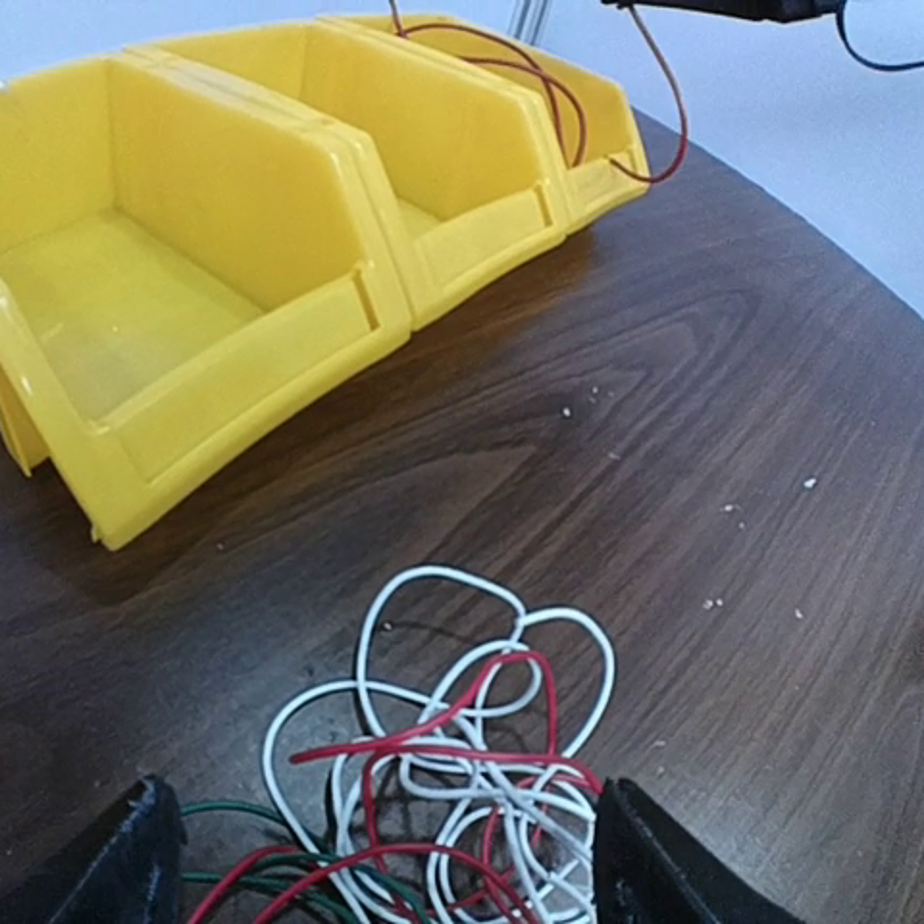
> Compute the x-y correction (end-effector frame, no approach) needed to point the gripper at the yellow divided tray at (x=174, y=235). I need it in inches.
3.5 inches left / 3.1 inches up
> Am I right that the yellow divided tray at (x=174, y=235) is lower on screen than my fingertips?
no
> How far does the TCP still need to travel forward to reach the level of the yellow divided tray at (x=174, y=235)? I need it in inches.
~8.1 inches
